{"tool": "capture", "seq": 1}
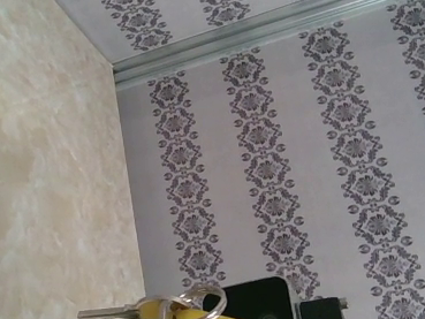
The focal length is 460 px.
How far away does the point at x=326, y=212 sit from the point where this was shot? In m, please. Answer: 0.697
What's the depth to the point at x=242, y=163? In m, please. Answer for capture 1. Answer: 0.747
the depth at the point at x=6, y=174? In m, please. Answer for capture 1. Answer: 0.367
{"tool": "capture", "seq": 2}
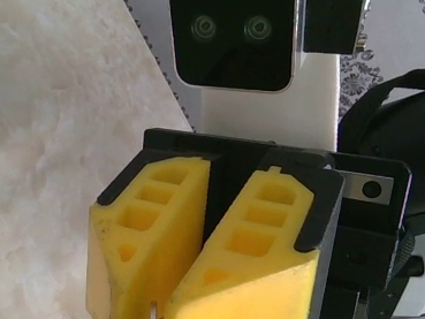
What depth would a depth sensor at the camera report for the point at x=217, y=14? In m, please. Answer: 0.152
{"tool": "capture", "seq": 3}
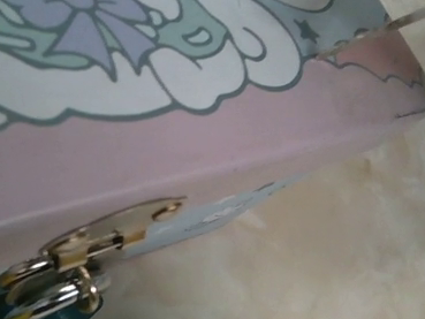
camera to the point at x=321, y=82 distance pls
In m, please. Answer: 0.083
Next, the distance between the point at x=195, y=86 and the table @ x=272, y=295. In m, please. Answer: 0.106
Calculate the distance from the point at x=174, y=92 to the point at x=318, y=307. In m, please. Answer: 0.125
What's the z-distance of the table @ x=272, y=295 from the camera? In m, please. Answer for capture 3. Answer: 0.153
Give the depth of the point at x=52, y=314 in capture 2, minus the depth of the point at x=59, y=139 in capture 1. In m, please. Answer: -0.183
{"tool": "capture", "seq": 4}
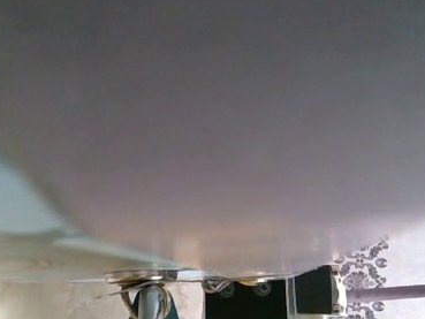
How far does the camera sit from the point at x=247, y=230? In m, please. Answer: 0.063
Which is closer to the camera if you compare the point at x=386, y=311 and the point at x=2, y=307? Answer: point at x=2, y=307
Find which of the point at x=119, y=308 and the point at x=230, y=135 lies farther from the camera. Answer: point at x=119, y=308
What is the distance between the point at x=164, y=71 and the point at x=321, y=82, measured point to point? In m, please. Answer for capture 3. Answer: 0.032
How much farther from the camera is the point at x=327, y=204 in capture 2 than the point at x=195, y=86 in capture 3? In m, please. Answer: 0.061
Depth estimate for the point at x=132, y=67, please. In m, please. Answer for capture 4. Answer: 0.038
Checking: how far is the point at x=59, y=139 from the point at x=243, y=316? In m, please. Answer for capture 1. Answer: 0.353
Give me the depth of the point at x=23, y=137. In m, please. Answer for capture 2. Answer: 0.339
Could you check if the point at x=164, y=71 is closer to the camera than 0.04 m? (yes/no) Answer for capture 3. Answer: no
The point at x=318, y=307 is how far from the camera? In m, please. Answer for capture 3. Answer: 0.163
